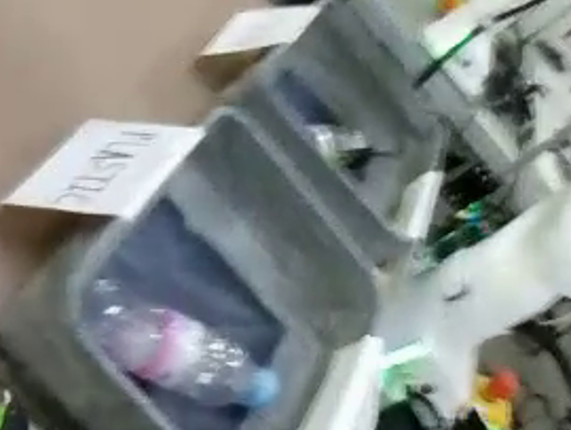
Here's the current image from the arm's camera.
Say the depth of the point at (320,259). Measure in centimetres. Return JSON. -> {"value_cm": 68.8}
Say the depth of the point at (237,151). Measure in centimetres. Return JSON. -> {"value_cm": 65.7}
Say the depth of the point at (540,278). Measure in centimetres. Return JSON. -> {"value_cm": 82.1}
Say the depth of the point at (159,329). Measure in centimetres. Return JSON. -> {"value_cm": 50.3}
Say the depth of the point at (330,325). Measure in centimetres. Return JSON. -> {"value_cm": 68.7}
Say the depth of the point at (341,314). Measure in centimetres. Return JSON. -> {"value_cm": 68.5}
